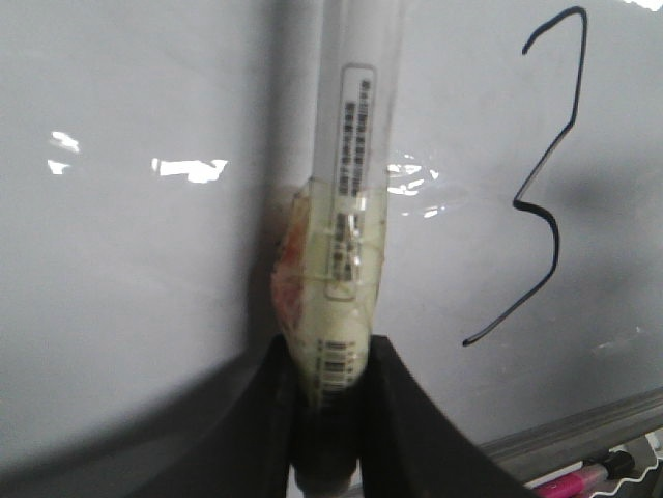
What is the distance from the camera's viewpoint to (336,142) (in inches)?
3.65

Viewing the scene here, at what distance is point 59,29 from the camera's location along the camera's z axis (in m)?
0.090

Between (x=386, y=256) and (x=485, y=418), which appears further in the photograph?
(x=485, y=418)

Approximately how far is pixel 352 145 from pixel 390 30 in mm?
34

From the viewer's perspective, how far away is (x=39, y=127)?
0.092 m

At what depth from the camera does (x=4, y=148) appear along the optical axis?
0.090 m

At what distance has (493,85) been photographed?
5.63 inches

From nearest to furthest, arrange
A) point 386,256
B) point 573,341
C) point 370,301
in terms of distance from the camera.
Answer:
point 370,301 < point 386,256 < point 573,341

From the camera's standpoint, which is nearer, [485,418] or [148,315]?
[148,315]

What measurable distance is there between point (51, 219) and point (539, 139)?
0.134 meters

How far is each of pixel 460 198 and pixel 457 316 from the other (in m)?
0.038

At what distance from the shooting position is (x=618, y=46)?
166mm

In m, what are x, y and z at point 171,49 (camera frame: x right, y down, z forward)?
(-0.031, -0.034, 0.099)

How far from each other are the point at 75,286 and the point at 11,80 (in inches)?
1.55

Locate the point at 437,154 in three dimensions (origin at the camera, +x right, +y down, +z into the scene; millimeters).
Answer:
(29, -20, 139)

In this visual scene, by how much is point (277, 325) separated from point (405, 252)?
0.042 meters

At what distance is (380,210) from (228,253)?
3.8 centimetres

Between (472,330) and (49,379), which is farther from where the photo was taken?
(472,330)

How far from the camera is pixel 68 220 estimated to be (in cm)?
9.8

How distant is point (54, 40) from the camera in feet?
0.295

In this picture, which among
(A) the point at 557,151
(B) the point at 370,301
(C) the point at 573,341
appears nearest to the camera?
(B) the point at 370,301

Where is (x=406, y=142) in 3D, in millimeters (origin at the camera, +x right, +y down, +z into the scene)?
(19, -22, 133)

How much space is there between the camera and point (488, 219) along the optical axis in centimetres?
15.5
